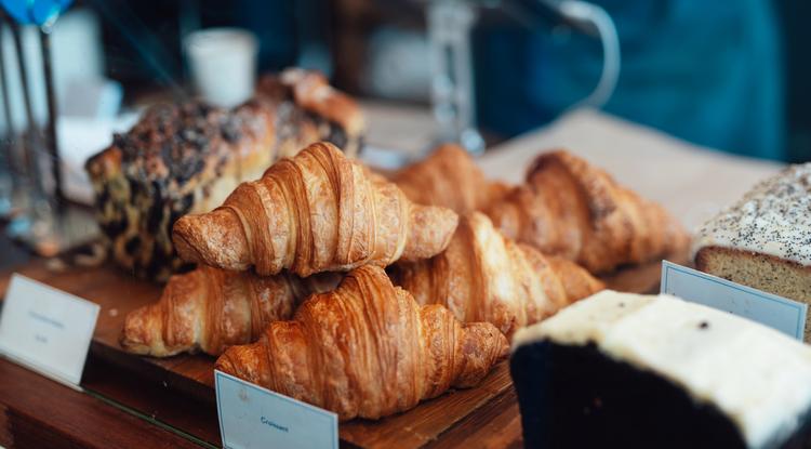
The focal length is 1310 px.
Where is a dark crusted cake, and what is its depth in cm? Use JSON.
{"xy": [207, 160], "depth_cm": 89.6}
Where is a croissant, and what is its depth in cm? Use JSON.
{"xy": [368, 350], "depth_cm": 72.0}
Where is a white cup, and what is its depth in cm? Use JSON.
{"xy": [223, 64], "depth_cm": 136.4}
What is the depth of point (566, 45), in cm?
157.1
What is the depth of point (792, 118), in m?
1.626
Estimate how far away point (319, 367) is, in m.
0.726
